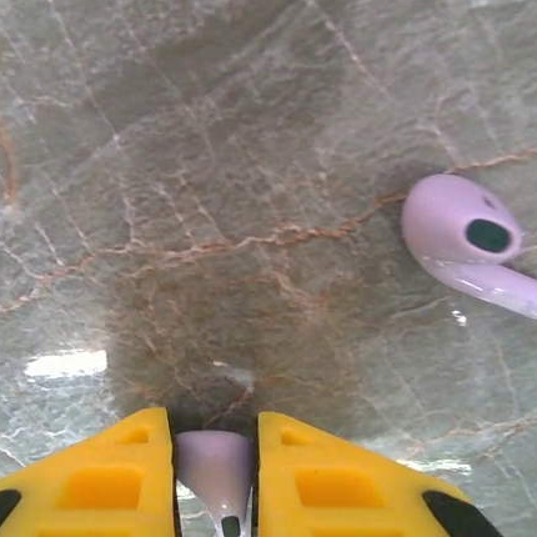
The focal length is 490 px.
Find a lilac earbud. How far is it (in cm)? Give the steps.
Pixel: (216, 472)
Opposite edges: (214, 430), (214, 530)
Span in the image = 530 - 430 = 100 px
Actual span: about 1.8 cm
Depth = focal length * actual span / span in the image = 490 * 1.8 / 100 = 8.8 cm
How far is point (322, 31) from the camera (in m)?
0.068
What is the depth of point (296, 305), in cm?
8.5
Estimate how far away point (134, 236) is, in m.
0.081
